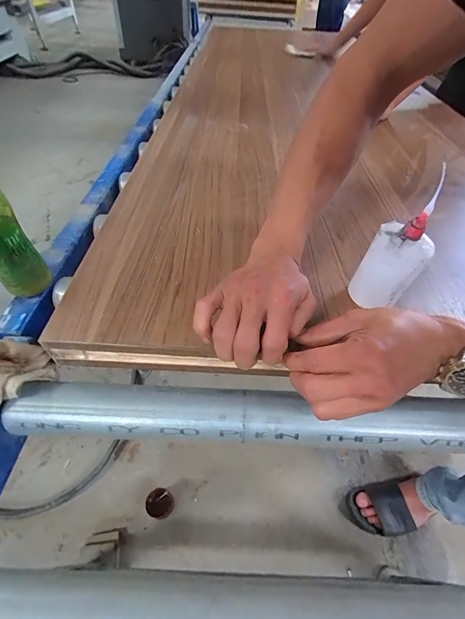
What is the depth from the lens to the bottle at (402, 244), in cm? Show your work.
Opposite edges: (445, 164), (348, 294)
Physical size across the line of sight ≈ 16.0 cm
Size in the image = sqrt((445 - 348)^2 + (294 - 164)^2) = 162 px
Focal length ≈ 290 px
Depth = focal length * physical size / size in the image = 290 * 16.0 / 162 = 28.6 cm
